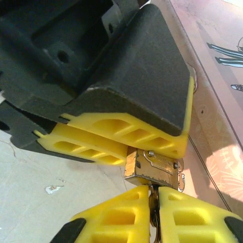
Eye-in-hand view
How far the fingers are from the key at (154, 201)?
0.6 centimetres
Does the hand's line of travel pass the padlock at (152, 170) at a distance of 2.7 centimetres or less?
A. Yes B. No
A.
